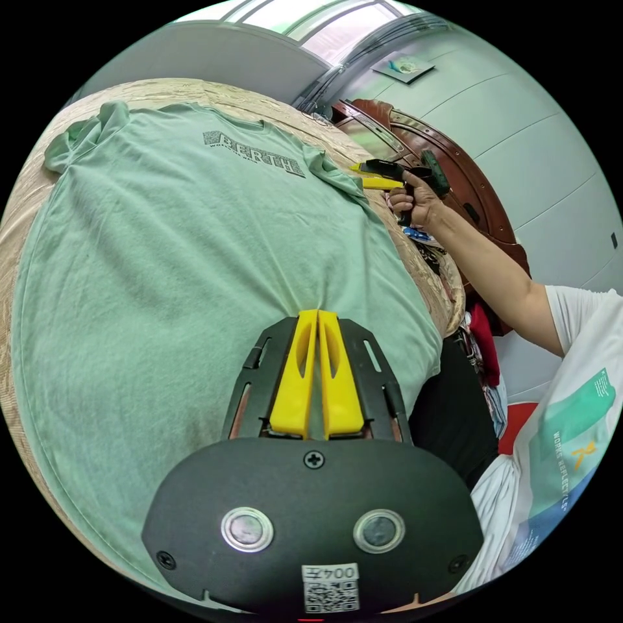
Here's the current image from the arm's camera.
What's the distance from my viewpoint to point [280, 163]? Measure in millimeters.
275 mm
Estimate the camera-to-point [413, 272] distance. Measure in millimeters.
445 mm
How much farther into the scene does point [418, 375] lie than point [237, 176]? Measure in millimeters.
68 mm
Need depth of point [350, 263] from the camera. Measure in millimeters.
243 mm
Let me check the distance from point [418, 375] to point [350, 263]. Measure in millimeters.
203 mm
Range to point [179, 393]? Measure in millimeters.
84 mm
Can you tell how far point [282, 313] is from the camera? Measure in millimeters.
148 mm
